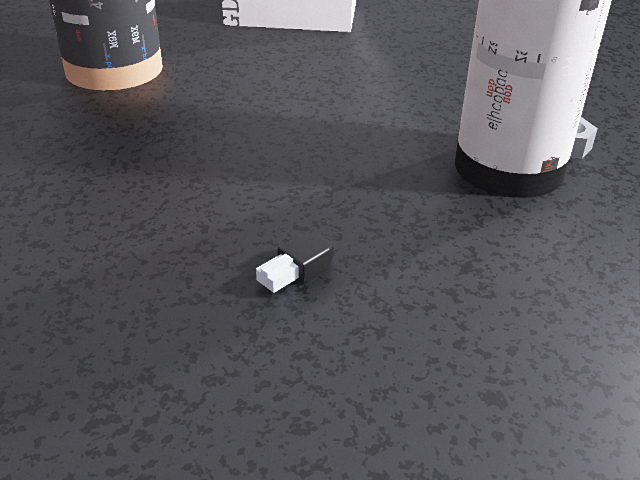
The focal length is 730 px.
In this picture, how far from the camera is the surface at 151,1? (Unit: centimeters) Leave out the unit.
46.5
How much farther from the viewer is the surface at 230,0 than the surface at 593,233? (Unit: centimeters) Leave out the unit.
19.0
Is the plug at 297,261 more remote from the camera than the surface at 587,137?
no
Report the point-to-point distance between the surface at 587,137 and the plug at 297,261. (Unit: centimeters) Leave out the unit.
19.3
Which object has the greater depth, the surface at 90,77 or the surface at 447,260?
surface at 90,77
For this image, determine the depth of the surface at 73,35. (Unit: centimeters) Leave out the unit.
45.2
